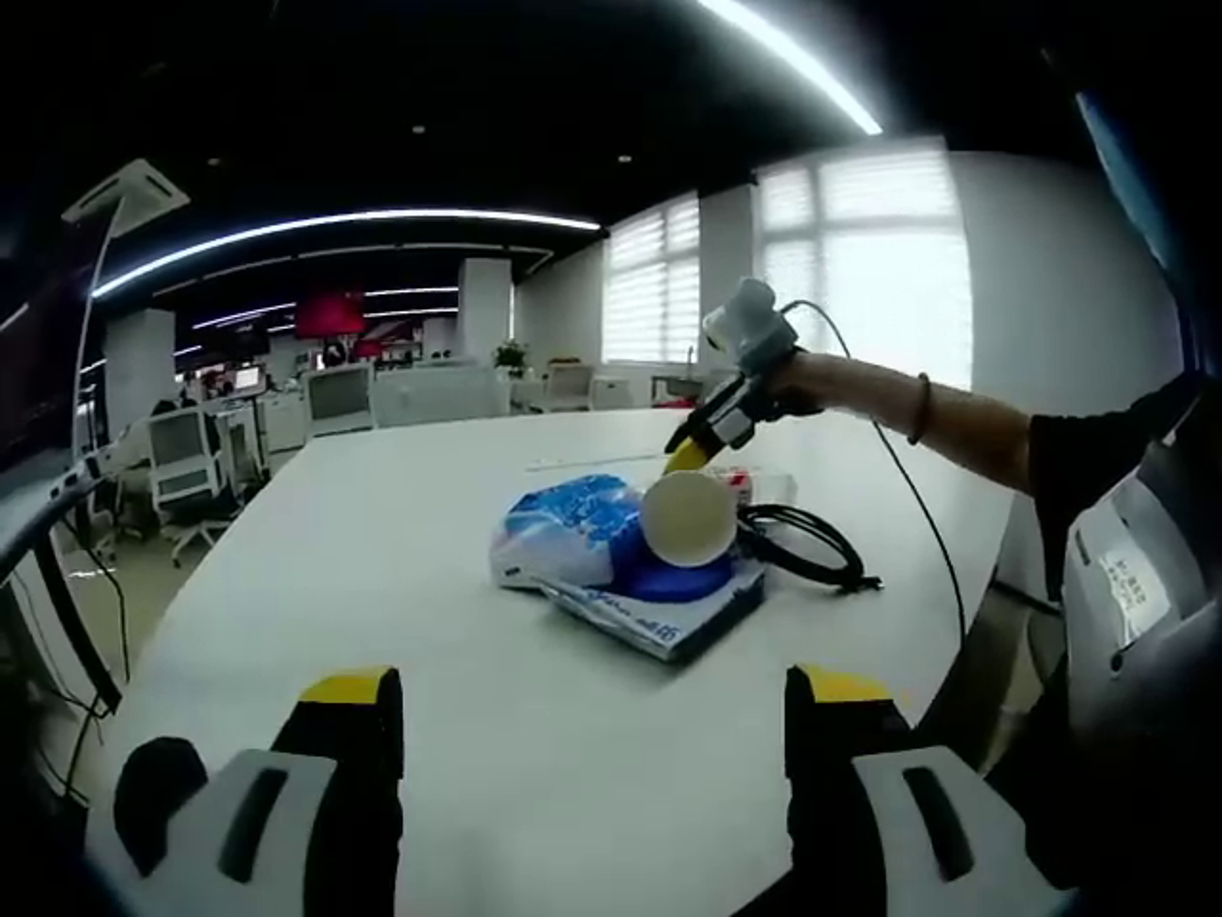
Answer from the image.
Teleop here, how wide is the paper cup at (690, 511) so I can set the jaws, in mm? Something like 72 mm.
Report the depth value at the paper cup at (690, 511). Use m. I'd say 0.296 m.
